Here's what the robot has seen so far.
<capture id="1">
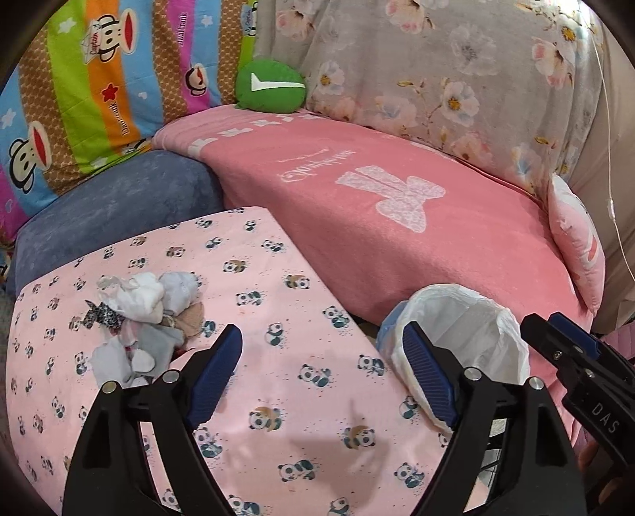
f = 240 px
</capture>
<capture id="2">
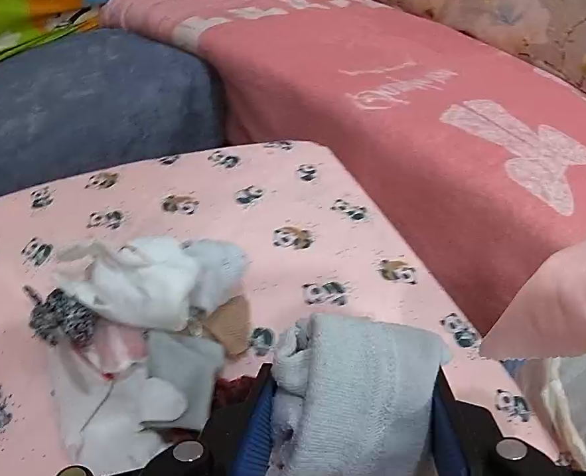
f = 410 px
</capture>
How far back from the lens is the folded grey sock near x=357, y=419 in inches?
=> That's 3.6 inches.
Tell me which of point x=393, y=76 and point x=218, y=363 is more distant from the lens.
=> I'd go with point x=393, y=76.
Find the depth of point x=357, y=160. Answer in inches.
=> Maybe 20.7 inches.
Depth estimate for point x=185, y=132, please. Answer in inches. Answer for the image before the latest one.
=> That's 27.2 inches.
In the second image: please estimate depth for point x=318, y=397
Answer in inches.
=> About 3.6 inches from the camera.
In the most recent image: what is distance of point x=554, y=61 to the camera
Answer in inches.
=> 31.8 inches or so.
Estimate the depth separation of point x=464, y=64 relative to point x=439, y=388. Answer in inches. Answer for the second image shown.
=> 24.3 inches more distance.
